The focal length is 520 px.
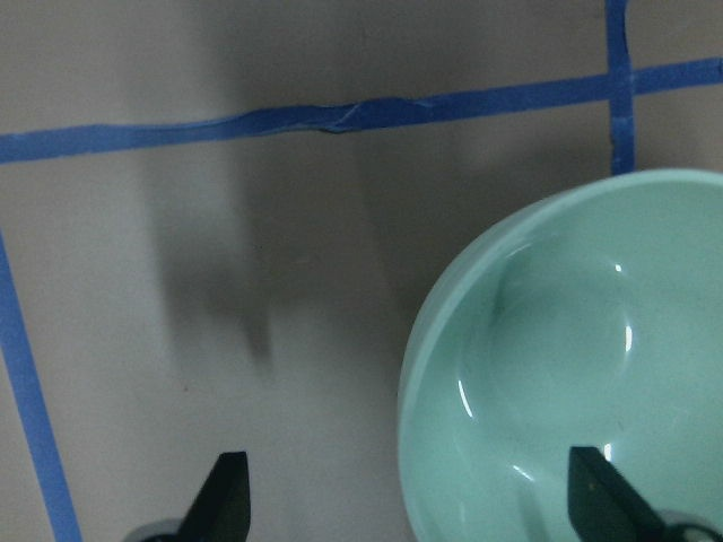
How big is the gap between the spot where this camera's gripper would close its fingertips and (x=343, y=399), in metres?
0.055

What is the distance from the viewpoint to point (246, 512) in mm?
143

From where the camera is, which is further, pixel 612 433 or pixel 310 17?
pixel 612 433

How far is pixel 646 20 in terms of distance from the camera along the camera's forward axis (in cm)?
19.8

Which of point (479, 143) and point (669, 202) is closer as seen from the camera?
point (669, 202)

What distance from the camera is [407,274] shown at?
20.4cm

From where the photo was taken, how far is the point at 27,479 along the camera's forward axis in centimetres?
20.1

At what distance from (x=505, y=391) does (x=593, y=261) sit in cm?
6.2

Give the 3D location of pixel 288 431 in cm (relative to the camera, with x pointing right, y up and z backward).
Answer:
(-3.1, -6.4, -21.1)

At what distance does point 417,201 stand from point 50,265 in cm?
13.5

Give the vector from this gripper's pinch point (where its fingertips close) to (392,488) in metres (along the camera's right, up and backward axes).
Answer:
(-0.001, -0.033, -0.061)

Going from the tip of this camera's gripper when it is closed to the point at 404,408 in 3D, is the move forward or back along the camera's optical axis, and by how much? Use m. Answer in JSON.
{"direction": "back", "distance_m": 0.018}

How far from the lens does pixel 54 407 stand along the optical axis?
0.198 m

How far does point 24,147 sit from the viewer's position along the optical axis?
0.178 meters

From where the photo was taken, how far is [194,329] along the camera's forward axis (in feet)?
0.652

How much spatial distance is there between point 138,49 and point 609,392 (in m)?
0.221

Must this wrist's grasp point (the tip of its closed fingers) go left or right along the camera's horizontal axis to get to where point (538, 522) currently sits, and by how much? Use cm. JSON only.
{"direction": "right", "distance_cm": 5.3}

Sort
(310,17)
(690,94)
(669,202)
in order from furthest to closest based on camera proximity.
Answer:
(690,94) → (310,17) → (669,202)

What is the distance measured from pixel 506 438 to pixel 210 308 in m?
0.128

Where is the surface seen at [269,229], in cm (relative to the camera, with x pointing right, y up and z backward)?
(-3.5, 1.6, -19.4)

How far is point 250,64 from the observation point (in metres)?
0.183

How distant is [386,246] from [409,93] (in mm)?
57

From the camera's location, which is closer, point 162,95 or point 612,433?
point 162,95

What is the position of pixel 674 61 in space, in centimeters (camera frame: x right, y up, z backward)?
(12.0, 8.2, -20.2)

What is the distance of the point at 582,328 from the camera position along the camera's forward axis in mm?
211

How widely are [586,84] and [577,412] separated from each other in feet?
0.430

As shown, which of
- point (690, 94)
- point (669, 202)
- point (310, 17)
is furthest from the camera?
point (690, 94)
